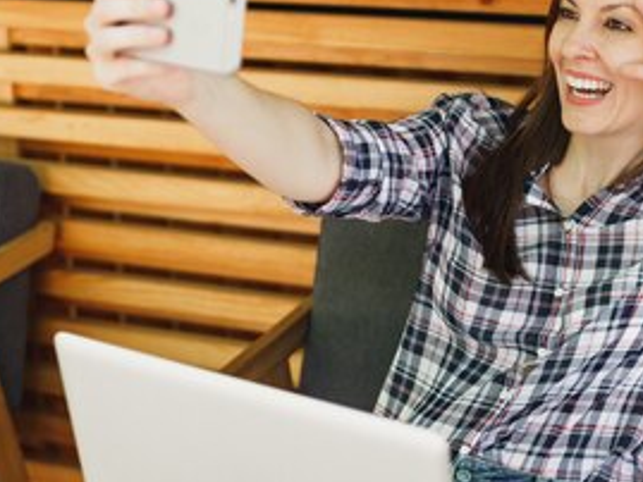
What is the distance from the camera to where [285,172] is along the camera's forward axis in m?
1.79

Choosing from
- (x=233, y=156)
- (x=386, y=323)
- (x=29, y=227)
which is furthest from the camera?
(x=29, y=227)

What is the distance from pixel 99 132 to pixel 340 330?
26.4 inches

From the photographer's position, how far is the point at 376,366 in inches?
88.9

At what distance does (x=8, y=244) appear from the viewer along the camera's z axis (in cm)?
263

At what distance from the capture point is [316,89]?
2464 mm

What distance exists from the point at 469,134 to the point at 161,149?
803 millimetres

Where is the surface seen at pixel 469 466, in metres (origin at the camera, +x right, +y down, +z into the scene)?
(0.18, 0.27, 1.83)

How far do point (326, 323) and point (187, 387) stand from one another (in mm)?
925

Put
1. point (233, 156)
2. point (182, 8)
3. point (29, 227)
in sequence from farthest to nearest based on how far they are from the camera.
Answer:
point (29, 227) → point (233, 156) → point (182, 8)

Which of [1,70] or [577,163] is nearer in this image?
[577,163]

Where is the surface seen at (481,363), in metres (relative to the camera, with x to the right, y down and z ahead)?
(0.20, 0.16, 1.95)

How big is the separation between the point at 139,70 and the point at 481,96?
702mm

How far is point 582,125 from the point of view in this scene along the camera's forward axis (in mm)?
1845

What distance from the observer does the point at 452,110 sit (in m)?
2.02

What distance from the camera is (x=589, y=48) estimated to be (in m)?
1.83

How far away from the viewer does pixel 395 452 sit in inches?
49.7

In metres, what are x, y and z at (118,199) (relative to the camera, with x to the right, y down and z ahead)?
(-0.35, -0.07, 2.74)

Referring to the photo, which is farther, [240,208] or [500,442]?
[240,208]

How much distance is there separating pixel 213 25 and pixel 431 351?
0.77 metres

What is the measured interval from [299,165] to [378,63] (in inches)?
26.8

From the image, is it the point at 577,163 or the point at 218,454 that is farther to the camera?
the point at 577,163

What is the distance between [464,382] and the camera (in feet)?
6.39
